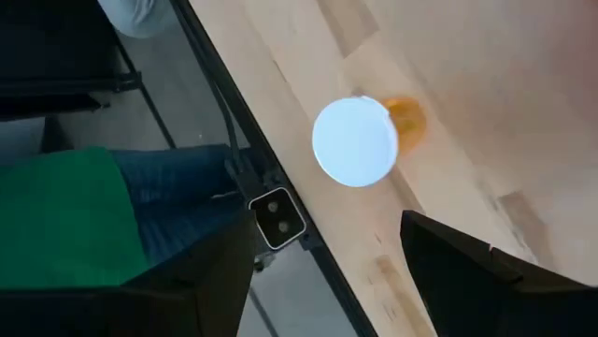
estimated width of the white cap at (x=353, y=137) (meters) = 0.044
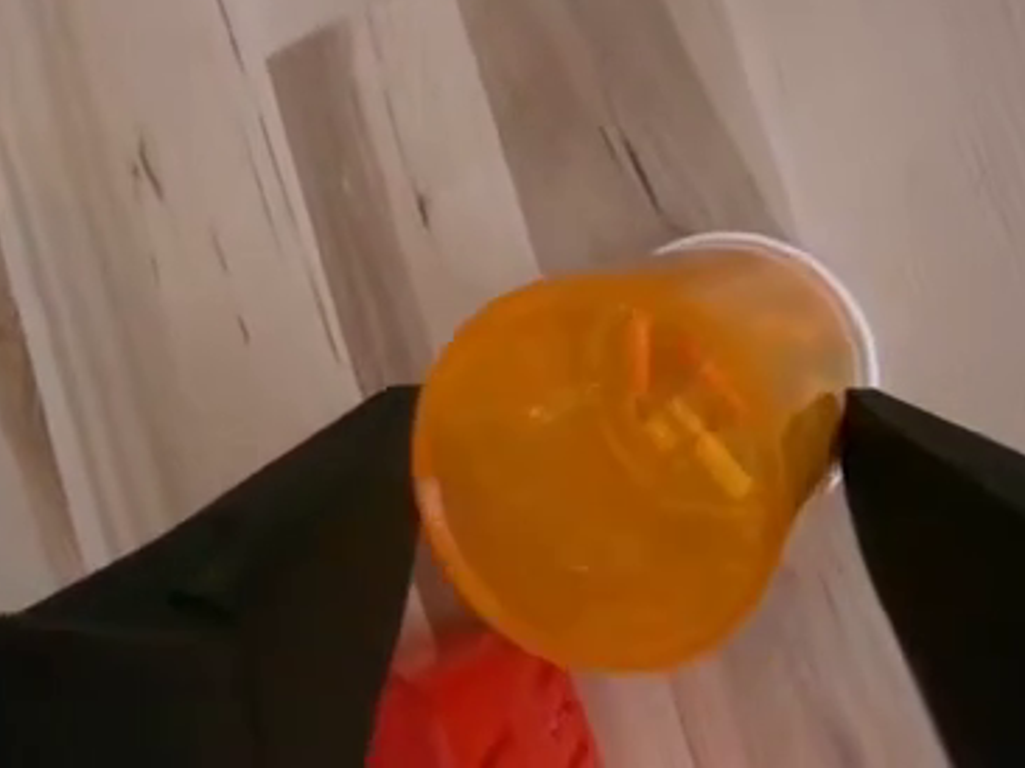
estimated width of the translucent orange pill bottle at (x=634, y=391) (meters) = 0.037
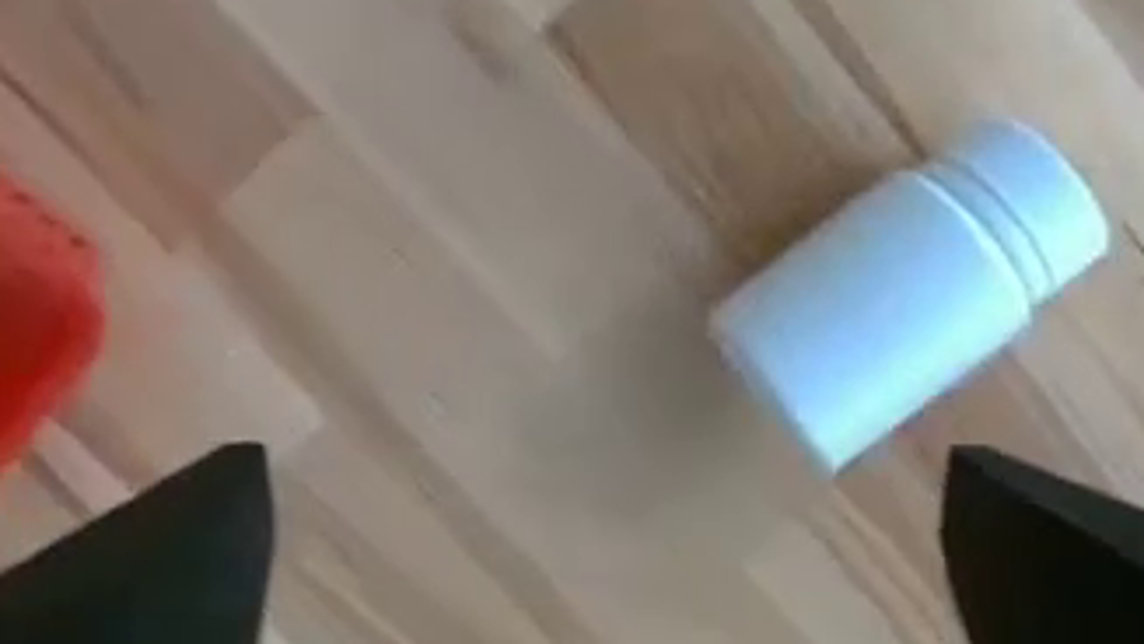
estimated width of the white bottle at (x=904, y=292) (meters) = 0.039
